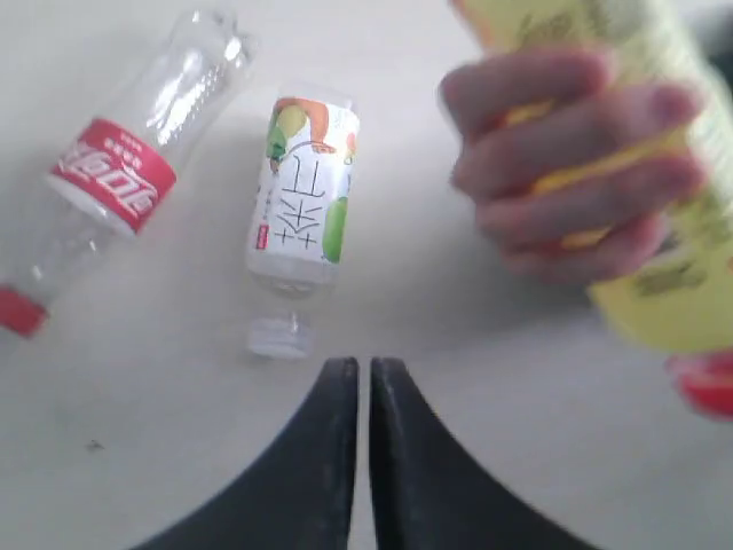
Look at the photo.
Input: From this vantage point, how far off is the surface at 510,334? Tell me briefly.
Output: Looks like 43.7 cm.
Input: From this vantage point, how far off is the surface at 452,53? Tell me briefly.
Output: Looks like 49.2 cm.
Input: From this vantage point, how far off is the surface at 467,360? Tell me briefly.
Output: Looks like 42.5 cm.
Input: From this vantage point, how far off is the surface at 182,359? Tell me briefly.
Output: Looks like 38.0 cm.
